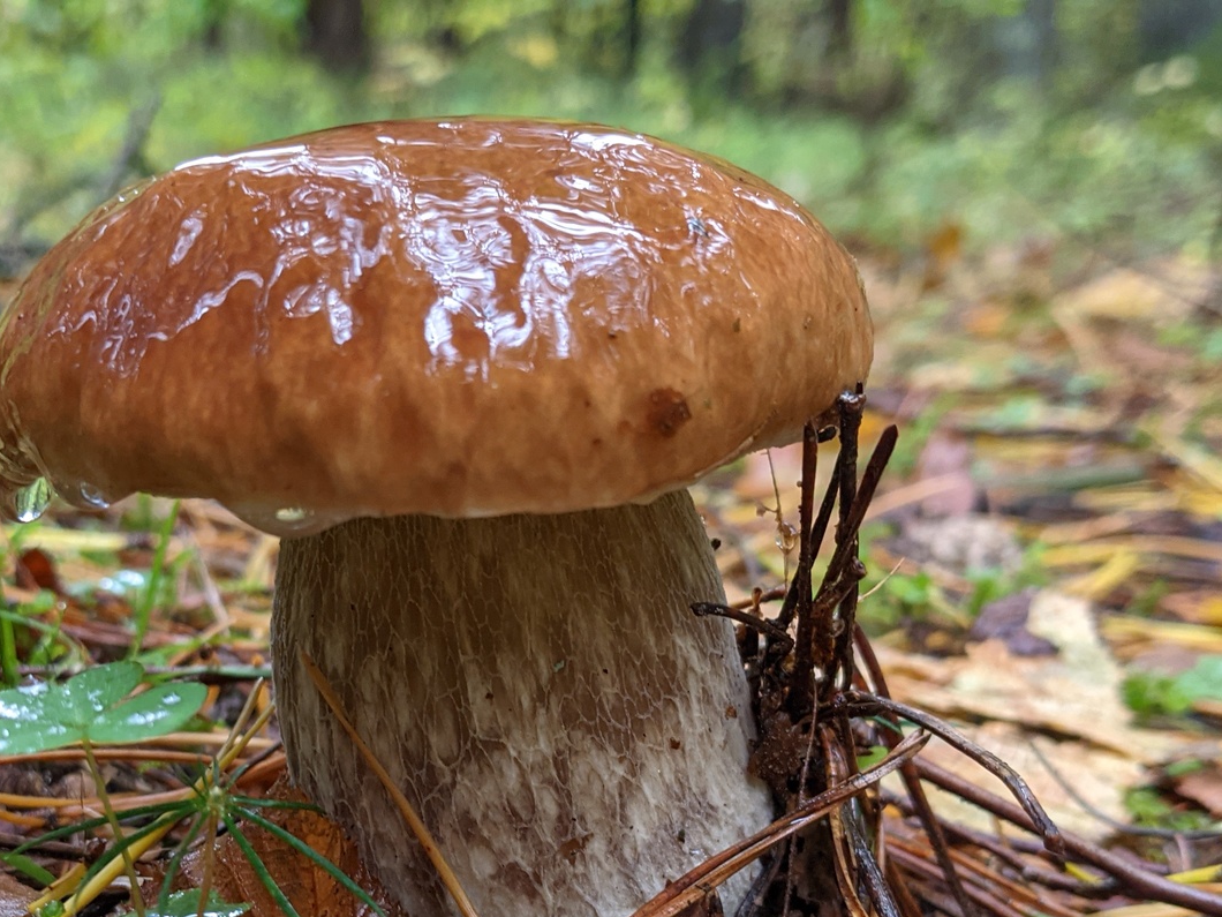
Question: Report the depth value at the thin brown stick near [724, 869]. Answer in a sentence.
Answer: The estimated depth of the thin brown stick near [724, 869] from the camera is 17cm.

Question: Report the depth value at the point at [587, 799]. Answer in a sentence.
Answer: The estimated depth of the point at [587, 799] from the camera is 16cm.

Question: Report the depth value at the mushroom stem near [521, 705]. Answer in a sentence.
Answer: The estimated depth of the mushroom stem near [521, 705] from the camera is 16cm.

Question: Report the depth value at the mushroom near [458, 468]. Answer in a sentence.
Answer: The estimated depth of the mushroom near [458, 468] from the camera is 13cm.

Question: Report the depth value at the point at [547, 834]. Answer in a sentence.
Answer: The estimated depth of the point at [547, 834] from the camera is 16cm.

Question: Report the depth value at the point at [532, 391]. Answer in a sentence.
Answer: The estimated depth of the point at [532, 391] from the camera is 13cm.

